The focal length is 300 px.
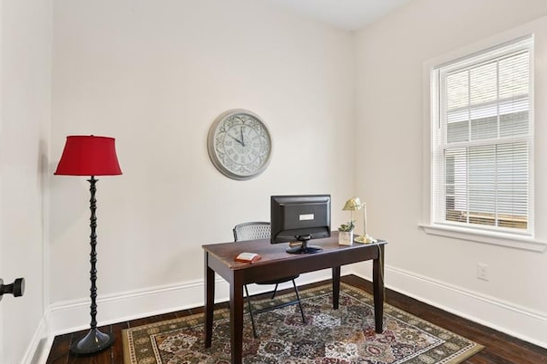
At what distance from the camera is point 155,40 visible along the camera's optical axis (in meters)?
2.72

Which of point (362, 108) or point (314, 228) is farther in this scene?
point (362, 108)

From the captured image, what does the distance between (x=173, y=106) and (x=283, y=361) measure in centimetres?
228

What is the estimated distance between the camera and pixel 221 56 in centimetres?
304

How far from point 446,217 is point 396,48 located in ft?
6.27

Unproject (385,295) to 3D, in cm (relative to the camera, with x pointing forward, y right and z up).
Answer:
(318, 118, -120)

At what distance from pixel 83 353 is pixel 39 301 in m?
0.47

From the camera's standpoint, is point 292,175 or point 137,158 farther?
point 292,175

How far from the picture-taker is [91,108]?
247 cm

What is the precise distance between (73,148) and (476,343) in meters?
3.13

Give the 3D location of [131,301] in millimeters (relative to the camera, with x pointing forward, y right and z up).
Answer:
(2610, -1235, -1043)

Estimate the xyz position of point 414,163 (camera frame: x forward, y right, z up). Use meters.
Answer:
(3.22, 1.49, 0.20)

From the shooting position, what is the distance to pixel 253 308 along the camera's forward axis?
9.23 feet

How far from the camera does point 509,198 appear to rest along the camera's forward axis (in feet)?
8.19

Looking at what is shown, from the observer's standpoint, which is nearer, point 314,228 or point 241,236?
point 314,228

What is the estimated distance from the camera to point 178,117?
9.25 feet

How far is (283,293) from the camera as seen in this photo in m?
3.19

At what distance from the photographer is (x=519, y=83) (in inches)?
95.6

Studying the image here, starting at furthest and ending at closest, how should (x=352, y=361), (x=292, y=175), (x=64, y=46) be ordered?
(x=292, y=175) > (x=64, y=46) > (x=352, y=361)

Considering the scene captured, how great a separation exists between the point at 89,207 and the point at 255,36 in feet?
7.60

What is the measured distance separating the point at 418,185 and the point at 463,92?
96 cm

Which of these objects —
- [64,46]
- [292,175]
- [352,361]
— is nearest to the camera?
[352,361]

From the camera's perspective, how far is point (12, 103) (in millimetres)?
1556
